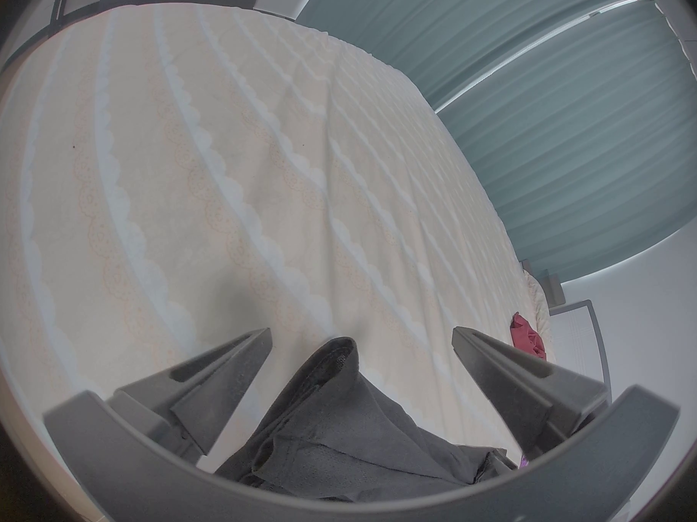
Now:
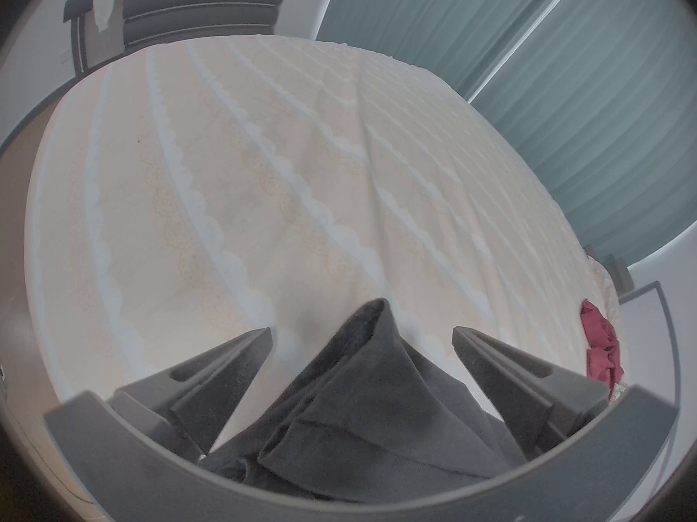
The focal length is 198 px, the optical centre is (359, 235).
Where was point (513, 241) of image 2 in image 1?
[455, 266]
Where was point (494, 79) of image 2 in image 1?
[465, 95]
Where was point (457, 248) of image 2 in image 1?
[402, 281]
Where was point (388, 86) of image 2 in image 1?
[360, 90]
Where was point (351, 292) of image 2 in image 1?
[299, 339]
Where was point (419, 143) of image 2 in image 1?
[381, 162]
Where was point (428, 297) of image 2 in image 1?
[371, 334]
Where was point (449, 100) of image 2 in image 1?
[418, 110]
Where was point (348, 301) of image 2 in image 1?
[297, 347]
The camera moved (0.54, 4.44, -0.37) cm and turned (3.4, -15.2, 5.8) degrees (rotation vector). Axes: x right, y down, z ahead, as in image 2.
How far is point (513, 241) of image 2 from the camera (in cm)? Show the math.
Match in image 1: (455, 266)
Lens distortion: too large to triangulate
Estimated depth ≈ 28.8 cm
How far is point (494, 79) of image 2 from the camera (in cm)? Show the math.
Match in image 1: (465, 95)
Lens distortion: too large to triangulate
Estimated depth ≈ 90.7 cm
